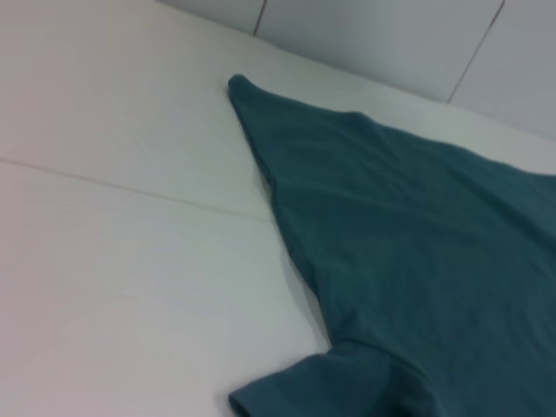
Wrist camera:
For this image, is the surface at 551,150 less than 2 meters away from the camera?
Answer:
yes
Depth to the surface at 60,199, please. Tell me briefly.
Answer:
From where the picture was taken, the surface at 60,199 is about 0.315 meters away.
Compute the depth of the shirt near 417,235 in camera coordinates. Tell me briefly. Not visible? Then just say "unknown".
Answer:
From the lens, the shirt near 417,235 is about 0.448 meters away.
